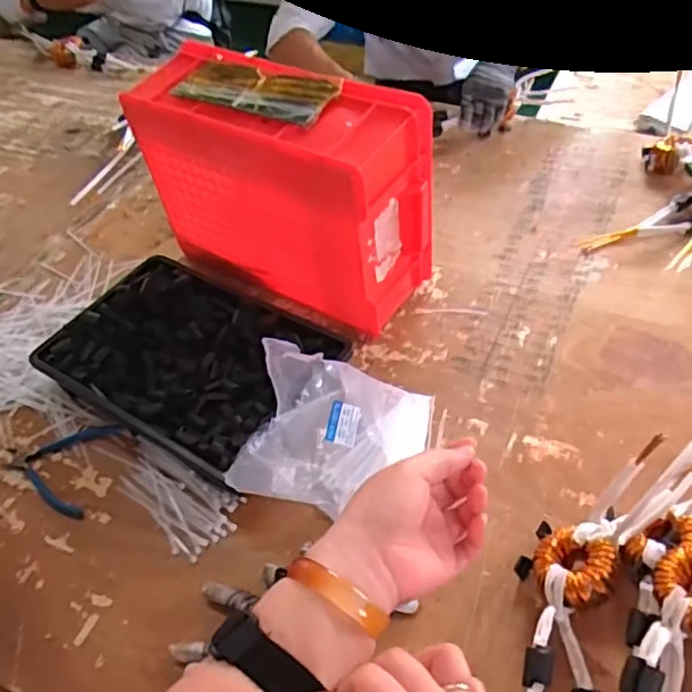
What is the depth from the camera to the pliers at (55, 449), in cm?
80.6
